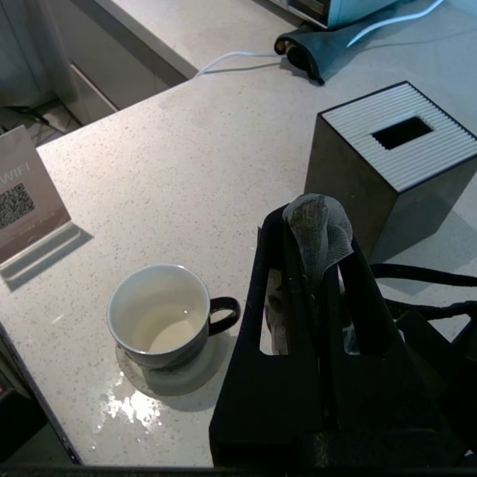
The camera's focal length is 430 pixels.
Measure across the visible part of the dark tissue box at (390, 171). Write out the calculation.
Physical span ≈ 19.2 cm
Edge pixels: (318, 113), (445, 216)
Span in the image = √((445 − 318)² + (216 − 113)²) = 164 px
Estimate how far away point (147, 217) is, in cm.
55.5
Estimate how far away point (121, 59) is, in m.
0.984
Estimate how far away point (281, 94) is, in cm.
71.3
